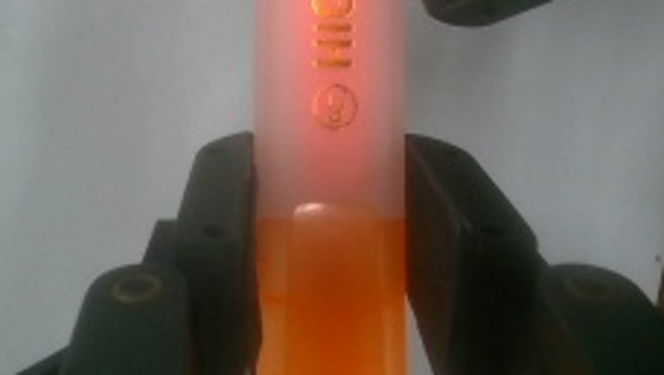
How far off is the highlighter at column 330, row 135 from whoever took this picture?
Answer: About 84 mm.
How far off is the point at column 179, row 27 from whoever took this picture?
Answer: About 168 mm.
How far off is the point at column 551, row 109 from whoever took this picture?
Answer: About 197 mm.
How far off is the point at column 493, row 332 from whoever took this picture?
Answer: About 78 mm.
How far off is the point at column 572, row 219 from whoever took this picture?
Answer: About 196 mm.
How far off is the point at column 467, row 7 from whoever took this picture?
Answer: About 124 mm.
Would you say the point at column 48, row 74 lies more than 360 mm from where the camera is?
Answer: No.
